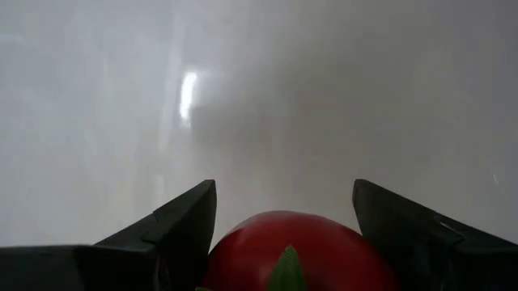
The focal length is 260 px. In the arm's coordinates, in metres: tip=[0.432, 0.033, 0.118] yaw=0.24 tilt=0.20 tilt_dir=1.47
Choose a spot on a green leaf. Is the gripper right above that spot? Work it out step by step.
Green leaf: at (286, 279)
Spot straight below the gripper: (285, 193)
Gap right in the image ≈ -0.007 m
Gap up in the image ≈ -0.007 m
Image right, in the arm's axes = (cos(yaw), sin(yaw)) = (cos(0.24), sin(0.24)) = (0.971, 0.238)
Image up, in the arm's axes = (-sin(yaw), cos(yaw)) = (-0.238, 0.971)
Move = gap right × image right + gap up × image up = -0.007 × (0.971, 0.238) + (-0.007) × (-0.238, 0.971) = (-0.005, -0.008) m
Target = tip + move = (0.432, 0.033) + (-0.005, -0.008) = (0.427, 0.025) m
Distance to move = √((-0.005)² + (-0.008)²) = 0.009 m
Lined up (within 0.02 m)? 0.009 < 0.02, so yes
